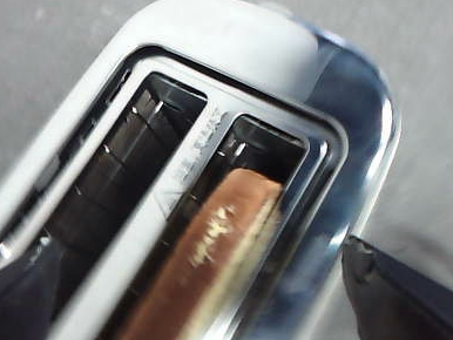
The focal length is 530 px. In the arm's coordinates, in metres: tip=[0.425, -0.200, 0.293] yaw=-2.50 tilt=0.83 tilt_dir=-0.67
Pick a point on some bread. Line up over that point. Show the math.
Bread: pixel (198, 287)
Where the gripper would land: (262, 309)
Error right in the picture ≈ -0.013 m
Error up in the picture ≈ 0.001 m
Picture right, in the arm's axes = (cos(yaw), sin(yaw)) = (cos(-2.50), sin(-2.50)) = (-0.801, -0.598)
Picture up, in the arm's axes = (-sin(yaw), cos(yaw)) = (0.598, -0.801)
Move = error right × picture right + error up × picture up = -0.013 × (-0.801, -0.598) + 0.001 × (0.598, -0.801) = (0.011, 0.007) m
Goal = tip + move = (0.425, -0.200) + (0.011, 0.007) = (0.436, -0.193) m
Distance to move = √(0.011² + 0.007²) = 0.013 m
Lined up to begin with (within 0.02 m)? 0.013 < 0.02, so yes
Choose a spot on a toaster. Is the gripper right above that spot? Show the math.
Toaster: pixel (229, 42)
Where the gripper would land: (262, 309)
Error right in the picture ≈ -0.009 m
Error up in the picture ≈ 0.129 m
Picture right, in the arm's axes = (cos(yaw), sin(yaw)) = (cos(-2.50), sin(-2.50)) = (-0.801, -0.598)
Picture up, in the arm's axes = (-sin(yaw), cos(yaw)) = (0.598, -0.801)
Move = error right × picture right + error up × picture up = -0.009 × (-0.801, -0.598) + 0.129 × (0.598, -0.801) = (0.084, -0.098) m
Goal = tip + move = (0.425, -0.200) + (0.084, -0.098) = (0.509, -0.298) m
Distance to move = √(0.084² + (-0.098)²) = 0.129 m
Lined up (within 0.02 m)? 0.129 ≥ 0.02, so no
